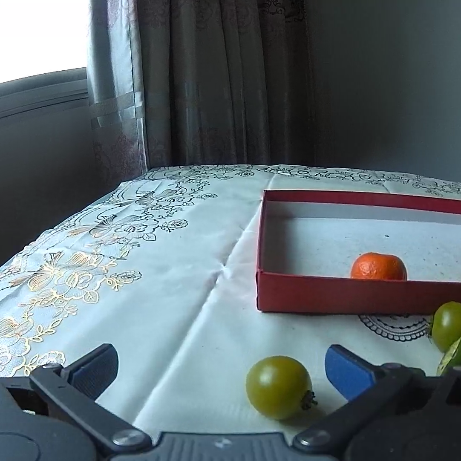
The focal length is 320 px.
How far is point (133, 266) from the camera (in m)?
0.303
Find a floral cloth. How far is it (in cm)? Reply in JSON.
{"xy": [82, 272], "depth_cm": 29.8}
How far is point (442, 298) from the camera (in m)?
0.195
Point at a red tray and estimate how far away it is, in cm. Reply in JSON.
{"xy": [401, 294], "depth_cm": 19.9}
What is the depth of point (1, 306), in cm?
25.2
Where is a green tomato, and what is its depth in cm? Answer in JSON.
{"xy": [278, 387], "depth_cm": 14.1}
